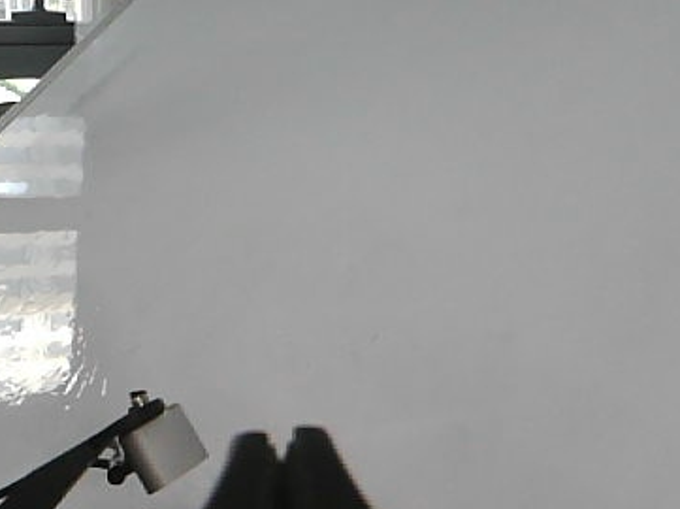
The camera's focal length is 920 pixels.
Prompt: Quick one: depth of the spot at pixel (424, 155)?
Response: approx. 50.1 centimetres

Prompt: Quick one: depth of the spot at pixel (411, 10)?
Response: approx. 60.6 centimetres

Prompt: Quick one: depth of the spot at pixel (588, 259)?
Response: approx. 39.6 centimetres

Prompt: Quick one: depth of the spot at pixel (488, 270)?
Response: approx. 42.3 centimetres

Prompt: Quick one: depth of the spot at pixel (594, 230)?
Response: approx. 40.3 centimetres

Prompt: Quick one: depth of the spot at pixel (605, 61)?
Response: approx. 46.8 centimetres

